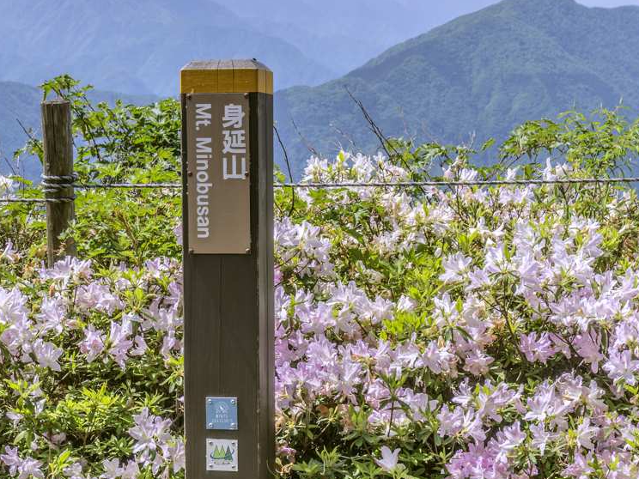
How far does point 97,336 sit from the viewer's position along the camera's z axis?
9.37 feet

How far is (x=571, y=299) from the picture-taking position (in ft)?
8.96

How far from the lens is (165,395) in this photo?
282 cm

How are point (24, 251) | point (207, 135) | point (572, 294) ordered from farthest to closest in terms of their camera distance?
point (24, 251) → point (572, 294) → point (207, 135)

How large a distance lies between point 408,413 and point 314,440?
33cm

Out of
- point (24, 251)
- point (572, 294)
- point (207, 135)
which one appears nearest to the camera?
point (207, 135)

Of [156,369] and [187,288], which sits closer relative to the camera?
[187,288]

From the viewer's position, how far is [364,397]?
2574 millimetres

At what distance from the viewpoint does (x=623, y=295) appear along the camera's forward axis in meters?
2.79

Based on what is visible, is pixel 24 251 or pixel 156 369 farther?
pixel 24 251

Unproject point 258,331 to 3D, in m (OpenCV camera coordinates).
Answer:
(-0.17, 0.25, 2.38)

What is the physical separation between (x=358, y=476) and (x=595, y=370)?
819mm

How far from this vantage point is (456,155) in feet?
15.1

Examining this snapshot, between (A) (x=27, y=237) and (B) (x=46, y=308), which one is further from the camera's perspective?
(A) (x=27, y=237)

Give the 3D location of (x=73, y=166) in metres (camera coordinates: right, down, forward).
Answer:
(-1.10, -0.32, 3.89)

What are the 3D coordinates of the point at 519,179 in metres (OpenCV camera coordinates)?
(0.84, -0.25, 3.79)

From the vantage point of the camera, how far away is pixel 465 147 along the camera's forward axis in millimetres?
4694

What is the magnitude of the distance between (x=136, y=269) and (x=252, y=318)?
0.98 meters

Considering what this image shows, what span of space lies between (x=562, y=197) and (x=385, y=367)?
6.90 feet

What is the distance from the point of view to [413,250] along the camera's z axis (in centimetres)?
344

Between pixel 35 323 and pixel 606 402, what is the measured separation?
6.24ft

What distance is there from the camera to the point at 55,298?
3100 mm

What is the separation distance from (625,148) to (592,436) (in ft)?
11.5
